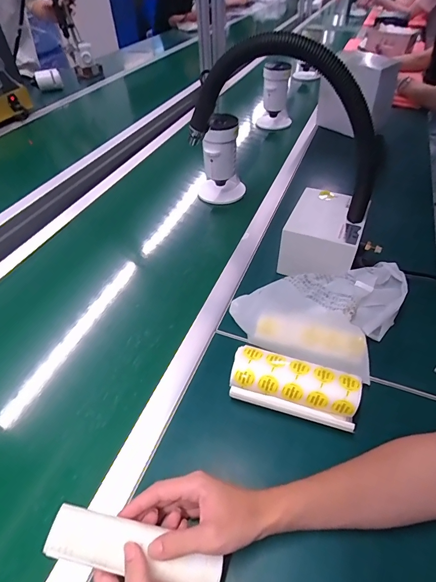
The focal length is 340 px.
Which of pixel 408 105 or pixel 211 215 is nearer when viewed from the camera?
pixel 211 215

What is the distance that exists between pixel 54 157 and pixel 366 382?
1.750 m

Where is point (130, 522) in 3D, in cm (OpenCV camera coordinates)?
(-8.5, 22.3, 33.3)

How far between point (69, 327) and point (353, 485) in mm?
1419

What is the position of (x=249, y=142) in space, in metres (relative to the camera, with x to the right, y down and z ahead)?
(0.104, -0.485, 1.130)

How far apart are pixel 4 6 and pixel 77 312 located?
1.256m

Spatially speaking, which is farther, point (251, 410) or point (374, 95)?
point (374, 95)

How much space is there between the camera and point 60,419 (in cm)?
49.0

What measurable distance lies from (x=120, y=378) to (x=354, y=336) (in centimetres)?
35.3

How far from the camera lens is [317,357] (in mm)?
521

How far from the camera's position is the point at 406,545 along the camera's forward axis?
0.354 metres

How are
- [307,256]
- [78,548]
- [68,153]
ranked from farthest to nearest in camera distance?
1. [68,153]
2. [307,256]
3. [78,548]

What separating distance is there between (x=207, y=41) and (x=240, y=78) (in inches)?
9.45

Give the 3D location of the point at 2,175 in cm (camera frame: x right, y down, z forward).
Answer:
(-82.3, -43.9, 131.5)

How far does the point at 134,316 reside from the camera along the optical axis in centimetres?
60.4

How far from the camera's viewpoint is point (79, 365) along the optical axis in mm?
544

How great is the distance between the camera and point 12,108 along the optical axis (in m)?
1.253

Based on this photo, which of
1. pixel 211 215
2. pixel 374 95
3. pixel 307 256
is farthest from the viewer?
pixel 374 95

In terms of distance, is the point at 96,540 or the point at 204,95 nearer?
the point at 96,540

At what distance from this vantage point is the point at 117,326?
581 millimetres

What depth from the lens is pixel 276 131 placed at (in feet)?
3.984

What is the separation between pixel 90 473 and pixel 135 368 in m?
0.151

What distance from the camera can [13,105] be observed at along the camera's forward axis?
1.251 m
